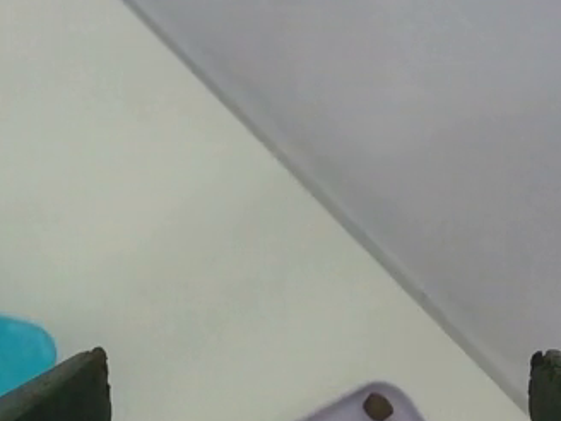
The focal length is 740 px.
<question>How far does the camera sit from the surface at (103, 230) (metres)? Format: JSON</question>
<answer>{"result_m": 0.642}</answer>
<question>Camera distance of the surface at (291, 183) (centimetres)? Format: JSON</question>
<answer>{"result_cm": 77.5}</answer>
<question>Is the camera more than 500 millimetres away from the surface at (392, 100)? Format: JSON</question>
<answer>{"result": true}</answer>
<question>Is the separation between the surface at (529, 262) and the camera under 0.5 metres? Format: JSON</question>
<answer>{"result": false}</answer>
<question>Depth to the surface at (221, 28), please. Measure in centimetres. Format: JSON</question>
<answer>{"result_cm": 81.4}</answer>
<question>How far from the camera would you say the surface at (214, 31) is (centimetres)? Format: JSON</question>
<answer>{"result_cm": 82.2}</answer>
